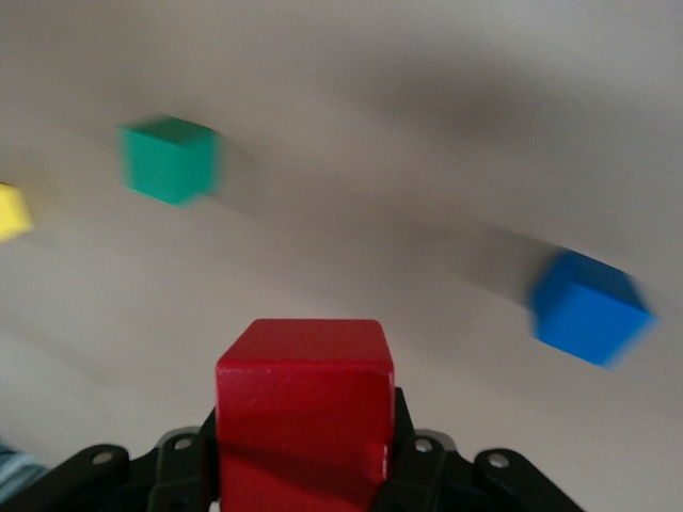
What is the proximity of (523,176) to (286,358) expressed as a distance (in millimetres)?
221

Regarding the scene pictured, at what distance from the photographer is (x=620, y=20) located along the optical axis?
0.726ft

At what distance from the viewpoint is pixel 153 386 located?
517mm

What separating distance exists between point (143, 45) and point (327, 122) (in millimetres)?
153

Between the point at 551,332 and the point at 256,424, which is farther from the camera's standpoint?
the point at 551,332

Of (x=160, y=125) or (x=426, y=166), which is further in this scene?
(x=160, y=125)

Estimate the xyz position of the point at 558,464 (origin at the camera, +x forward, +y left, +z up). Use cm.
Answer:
(38.2, -20.0, -19.4)

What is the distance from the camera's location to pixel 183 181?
306 millimetres

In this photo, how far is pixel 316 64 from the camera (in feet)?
0.912

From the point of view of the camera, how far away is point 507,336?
33.3 cm

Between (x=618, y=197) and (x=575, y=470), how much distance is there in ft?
0.877

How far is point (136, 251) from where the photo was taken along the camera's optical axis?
16.24 inches

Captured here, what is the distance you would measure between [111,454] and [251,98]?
0.258 meters

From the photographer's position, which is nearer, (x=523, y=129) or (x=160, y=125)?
(x=523, y=129)

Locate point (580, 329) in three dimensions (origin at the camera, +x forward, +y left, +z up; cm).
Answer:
(26.0, -14.9, -4.5)

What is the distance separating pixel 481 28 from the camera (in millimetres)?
241

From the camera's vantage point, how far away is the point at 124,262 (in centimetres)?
42.6
